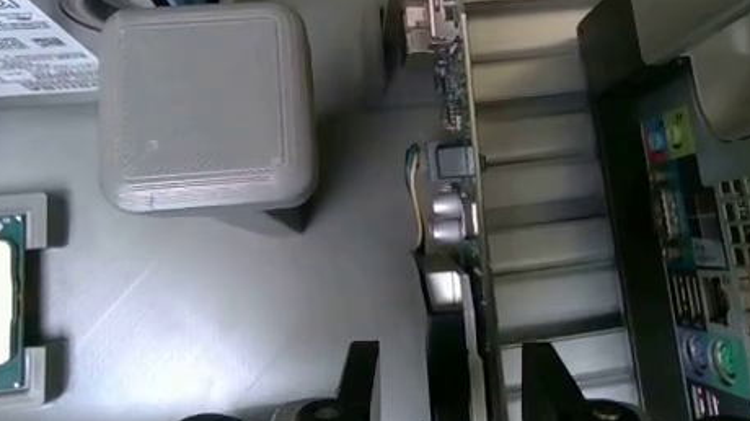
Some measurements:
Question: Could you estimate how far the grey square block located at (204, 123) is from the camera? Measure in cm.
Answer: Approximately 8.5 cm

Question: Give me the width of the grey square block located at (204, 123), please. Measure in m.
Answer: Approximately 0.028 m

